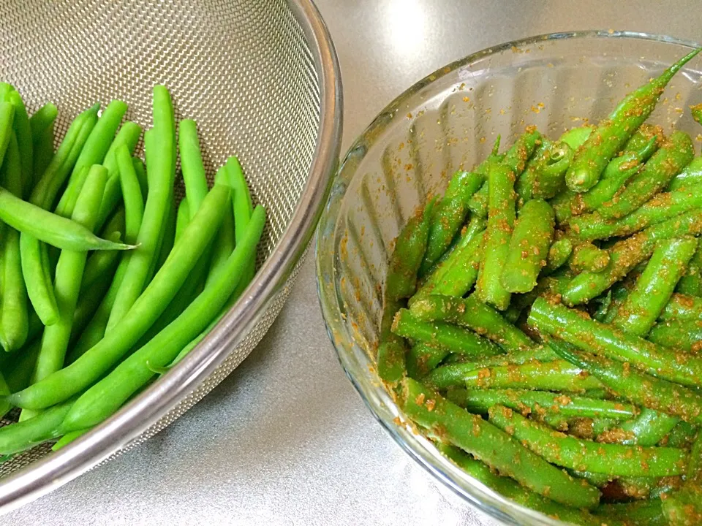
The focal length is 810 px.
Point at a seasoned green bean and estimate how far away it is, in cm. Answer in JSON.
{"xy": [492, 447], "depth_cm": 23.5}
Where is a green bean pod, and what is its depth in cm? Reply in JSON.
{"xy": [164, 340], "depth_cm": 25.6}
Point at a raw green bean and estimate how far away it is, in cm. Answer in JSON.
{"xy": [153, 204], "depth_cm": 28.5}
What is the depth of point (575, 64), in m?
0.298
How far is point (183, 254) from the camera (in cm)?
27.1
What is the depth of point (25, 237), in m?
0.274
